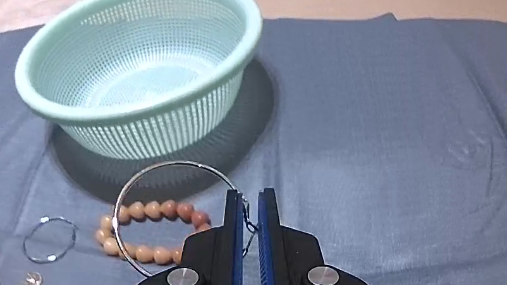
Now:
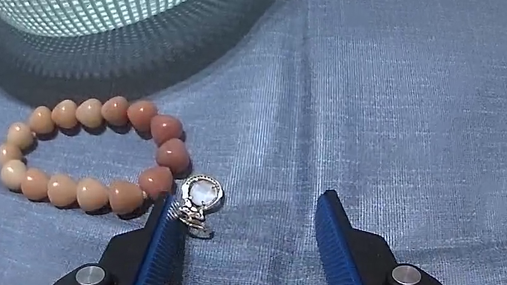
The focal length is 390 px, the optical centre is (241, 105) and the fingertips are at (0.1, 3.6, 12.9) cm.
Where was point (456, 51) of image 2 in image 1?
[370, 162]
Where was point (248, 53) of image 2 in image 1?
[243, 173]
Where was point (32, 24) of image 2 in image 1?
[105, 153]
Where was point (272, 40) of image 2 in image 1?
[257, 164]
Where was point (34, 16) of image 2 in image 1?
[107, 150]
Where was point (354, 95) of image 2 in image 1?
[304, 195]
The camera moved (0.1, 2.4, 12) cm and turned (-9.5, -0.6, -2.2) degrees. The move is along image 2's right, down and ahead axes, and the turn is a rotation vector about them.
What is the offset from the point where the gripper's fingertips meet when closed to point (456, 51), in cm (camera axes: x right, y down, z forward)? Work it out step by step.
Match in image 1: (370, 162)
Lens distortion: too large to triangulate
Estimated depth ≈ 15.4 cm
Right of the camera ≈ 9.6 cm
Down from the camera ≈ -2.4 cm
Offset = (right, down, depth) − fingertips = (9.6, -2.4, 15.4) − (0.1, 3.6, 12.9) = (9.5, -6.0, 2.5) cm
Would closing now pinch that exact spot? no
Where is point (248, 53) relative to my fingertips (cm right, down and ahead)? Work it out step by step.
Match in image 1: (243, 173)
Lens distortion: small
Corrected for the turn = (243, 173) rotated by (9.5, 0.6, 2.2) degrees = (246, 108)
Disparity in y = 108 − 53 = 55 px
Pixels from centre = 108 − 105 = 3 px
Depth = (focal length × move down − pixels from centre × move ahead) / disparity = (390 × 2.4 − 3 × 12) / 55 = (936 − 36) / 55 = 900 / 55 = 16.4 cm
Right of the camera = (x − centre x) × depth / focal length = (248 − 241) × 16.4 / 390 = 0.3 cm
Down from the camera = (y − centre y) × depth / focal length = (53 − 105) × 16.4 / 390 = -2.2 cm
Offset = (right, down, depth) − fingertips = (0.3, -2.2, 16.4) − (0.1, 3.6, 12.9) = (0.2, -5.8, 3.5) cm
Would closing now pinch that exact spot? no
